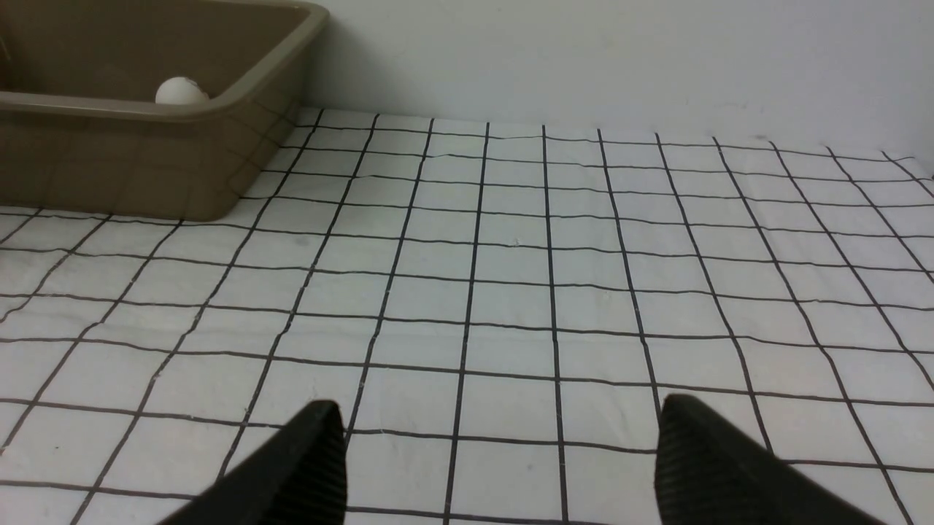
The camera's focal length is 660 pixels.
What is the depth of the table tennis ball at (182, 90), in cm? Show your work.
Real size ≈ 3.1 cm
Endpoints: (157, 90), (202, 90)
Size in the image = 202 - 157 = 45 px
Distance = focal length * real size / size in the image = 660 * 3.1 / 45 = 45.5 cm
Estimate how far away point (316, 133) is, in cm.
55.1
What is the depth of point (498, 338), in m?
0.351
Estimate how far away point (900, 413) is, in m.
0.317
